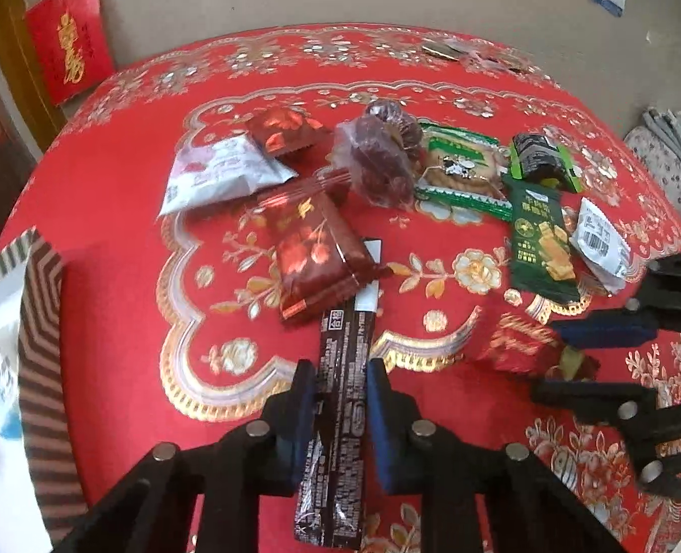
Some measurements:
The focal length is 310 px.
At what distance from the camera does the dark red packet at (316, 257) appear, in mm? Estimated at 126 millimeters.
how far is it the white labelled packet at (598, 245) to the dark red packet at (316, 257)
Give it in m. My estimate is 0.187 meters.
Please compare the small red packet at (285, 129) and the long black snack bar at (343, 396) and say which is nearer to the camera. The long black snack bar sits closer.
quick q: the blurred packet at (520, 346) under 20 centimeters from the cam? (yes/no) Yes.
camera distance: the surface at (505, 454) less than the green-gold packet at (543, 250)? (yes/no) Yes.
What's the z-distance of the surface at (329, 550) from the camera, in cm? I'd say 8.7 centimeters.
